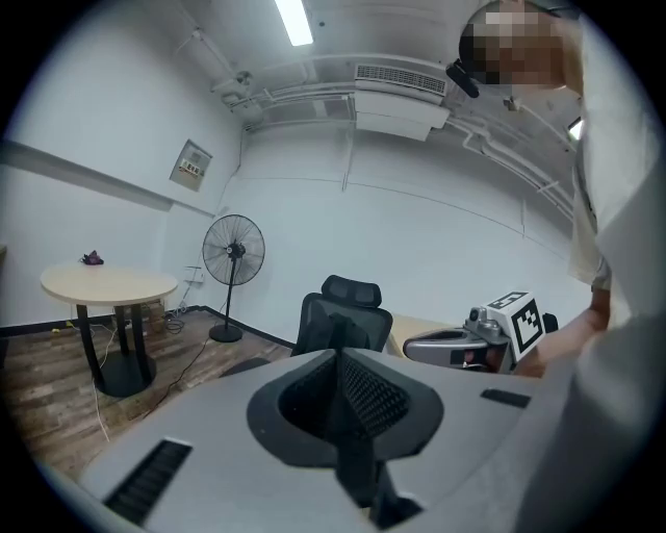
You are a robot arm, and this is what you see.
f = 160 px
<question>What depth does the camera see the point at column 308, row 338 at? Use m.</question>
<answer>Roughly 0.589 m.</answer>
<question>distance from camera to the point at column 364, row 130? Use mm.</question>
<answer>Close to 1750 mm.</answer>
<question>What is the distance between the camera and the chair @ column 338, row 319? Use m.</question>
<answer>It's about 0.615 m away.</answer>
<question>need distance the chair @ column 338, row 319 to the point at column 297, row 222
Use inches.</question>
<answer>That's roughly 59.6 in.</answer>
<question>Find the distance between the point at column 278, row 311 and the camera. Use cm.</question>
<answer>Somewhere near 182.8 cm.</answer>
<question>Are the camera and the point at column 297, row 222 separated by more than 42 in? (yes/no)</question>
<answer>yes</answer>
